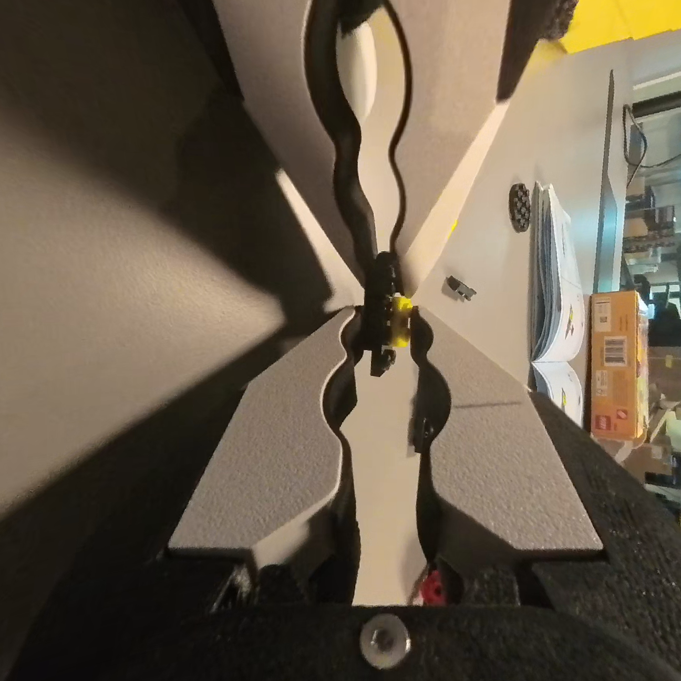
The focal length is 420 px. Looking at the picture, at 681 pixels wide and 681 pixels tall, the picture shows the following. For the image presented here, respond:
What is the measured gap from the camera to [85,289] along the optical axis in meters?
0.10

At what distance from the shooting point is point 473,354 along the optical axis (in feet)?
0.34

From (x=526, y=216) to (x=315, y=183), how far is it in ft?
0.71

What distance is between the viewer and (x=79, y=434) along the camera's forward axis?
0.307 ft

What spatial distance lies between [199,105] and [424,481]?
0.345 feet

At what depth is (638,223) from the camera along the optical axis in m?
3.65

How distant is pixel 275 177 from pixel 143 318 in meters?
0.06

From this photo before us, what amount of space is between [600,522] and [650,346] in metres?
4.27

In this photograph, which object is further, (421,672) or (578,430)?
(578,430)

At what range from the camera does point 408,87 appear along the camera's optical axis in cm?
9.0

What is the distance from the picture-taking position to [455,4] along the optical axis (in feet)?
0.26

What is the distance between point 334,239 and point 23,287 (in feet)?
0.23

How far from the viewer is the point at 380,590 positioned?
16.8 cm

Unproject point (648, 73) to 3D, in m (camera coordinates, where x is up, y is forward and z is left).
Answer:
(1.738, 2.572, -2.017)

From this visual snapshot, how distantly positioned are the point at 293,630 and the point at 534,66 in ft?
1.22

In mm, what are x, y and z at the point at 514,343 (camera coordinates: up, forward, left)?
(-2, 274, -119)

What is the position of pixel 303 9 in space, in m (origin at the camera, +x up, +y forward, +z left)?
(0.068, 0.089, 0.007)

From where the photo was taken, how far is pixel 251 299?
0.407 ft

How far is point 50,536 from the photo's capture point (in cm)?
9.0
